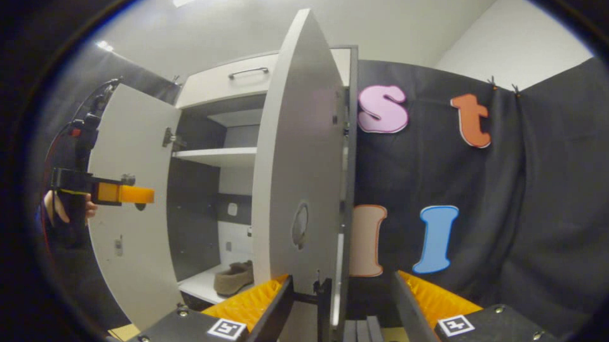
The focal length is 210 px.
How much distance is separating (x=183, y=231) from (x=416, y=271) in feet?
2.82

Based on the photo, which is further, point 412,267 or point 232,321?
point 412,267

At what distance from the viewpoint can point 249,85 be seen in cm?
47.1

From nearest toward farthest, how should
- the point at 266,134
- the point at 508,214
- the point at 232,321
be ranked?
the point at 232,321 → the point at 266,134 → the point at 508,214

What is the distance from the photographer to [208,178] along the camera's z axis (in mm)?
717

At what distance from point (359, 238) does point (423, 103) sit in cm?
63.2

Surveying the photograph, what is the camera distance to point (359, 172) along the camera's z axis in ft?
2.24

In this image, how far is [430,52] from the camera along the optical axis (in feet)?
5.10

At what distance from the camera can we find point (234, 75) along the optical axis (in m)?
0.50

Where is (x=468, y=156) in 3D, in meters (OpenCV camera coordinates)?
(0.592, -0.081, 0.573)

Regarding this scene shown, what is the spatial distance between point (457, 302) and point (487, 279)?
921 millimetres

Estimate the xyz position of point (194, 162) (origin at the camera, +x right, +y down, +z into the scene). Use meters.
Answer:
(-0.386, -0.044, 0.636)

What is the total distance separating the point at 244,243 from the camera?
27.94 inches

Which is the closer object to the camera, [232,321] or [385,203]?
[232,321]

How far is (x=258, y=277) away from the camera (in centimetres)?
12.9

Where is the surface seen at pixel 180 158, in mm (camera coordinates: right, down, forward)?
(-402, -54, 571)

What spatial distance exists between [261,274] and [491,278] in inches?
39.23

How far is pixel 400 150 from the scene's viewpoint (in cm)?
65.0

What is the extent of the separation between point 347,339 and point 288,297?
48.6 centimetres

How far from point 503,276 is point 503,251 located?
14.8 centimetres

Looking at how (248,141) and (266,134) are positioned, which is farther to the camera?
(248,141)

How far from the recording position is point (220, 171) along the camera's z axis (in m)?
0.78

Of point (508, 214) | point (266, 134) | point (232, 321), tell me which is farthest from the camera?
point (508, 214)
